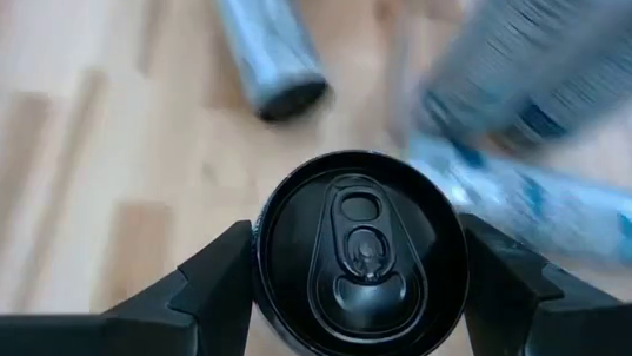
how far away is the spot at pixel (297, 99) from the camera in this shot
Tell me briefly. That's 0.261 m.
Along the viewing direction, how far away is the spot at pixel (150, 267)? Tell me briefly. That's 0.235 m.
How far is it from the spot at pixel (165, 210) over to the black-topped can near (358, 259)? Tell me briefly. Straight line: 0.191 m.
